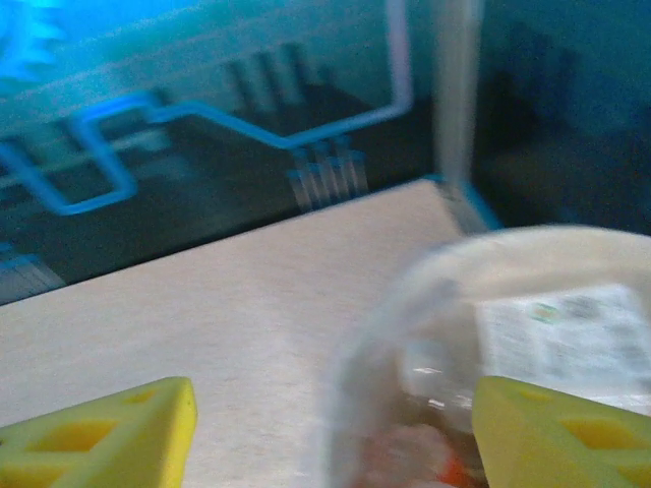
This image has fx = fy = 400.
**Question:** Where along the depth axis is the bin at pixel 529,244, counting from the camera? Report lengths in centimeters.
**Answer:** Estimated at 25.9 centimeters.

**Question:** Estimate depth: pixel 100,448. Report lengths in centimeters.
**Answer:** The camera is 6.0 centimeters from pixel 100,448.

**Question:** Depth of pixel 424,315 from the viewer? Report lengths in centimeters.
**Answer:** Its depth is about 29.3 centimeters.

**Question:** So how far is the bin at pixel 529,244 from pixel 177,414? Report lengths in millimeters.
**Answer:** roughly 244 millimeters

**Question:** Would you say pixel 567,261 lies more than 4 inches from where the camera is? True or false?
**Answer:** true

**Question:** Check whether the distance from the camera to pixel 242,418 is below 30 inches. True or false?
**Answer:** true

